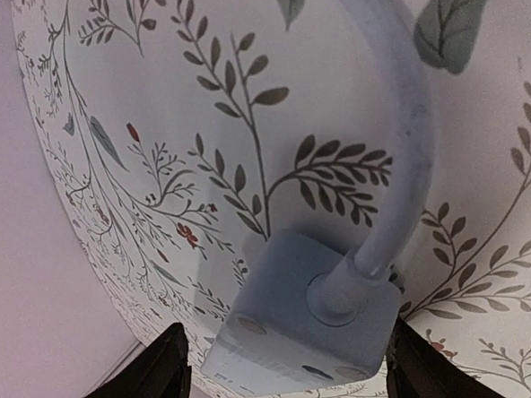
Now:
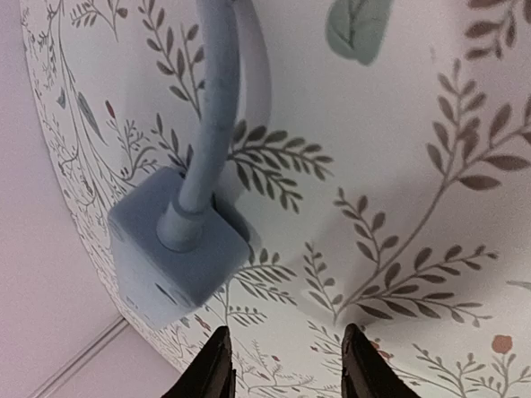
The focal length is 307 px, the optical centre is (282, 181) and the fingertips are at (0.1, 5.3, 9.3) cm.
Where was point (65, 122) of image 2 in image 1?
[73, 150]
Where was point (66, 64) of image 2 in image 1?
[75, 87]
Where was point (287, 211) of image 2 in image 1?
[358, 226]
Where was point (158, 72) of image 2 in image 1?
[199, 87]
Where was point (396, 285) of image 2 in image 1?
[470, 285]
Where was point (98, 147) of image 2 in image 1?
[116, 174]
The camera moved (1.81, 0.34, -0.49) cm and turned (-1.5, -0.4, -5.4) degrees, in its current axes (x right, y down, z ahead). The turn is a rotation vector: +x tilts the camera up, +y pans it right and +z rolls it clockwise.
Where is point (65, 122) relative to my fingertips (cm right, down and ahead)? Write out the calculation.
In image 1: (73, 150)
Lens distortion: too large to triangulate
Depth ≈ 16.7 cm
Right of the camera ≈ -14.6 cm
Down from the camera ≈ -3.9 cm
Offset = (right, down, depth) − fingertips = (-14.6, -3.9, 16.7) − (0.1, 5.3, 9.3) = (-14.7, -9.2, 7.4) cm
Would closing now pinch that exact spot? no
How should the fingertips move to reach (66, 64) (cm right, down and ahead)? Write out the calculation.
In image 1: (75, 87)
Lens distortion: too large to triangulate
Depth ≈ 12.4 cm
Right of the camera ≈ -11.3 cm
Down from the camera ≈ -6.1 cm
Offset = (right, down, depth) − fingertips = (-11.3, -6.1, 12.4) − (0.1, 5.3, 9.3) = (-11.4, -11.4, 3.1) cm
Would closing now pinch that exact spot? no
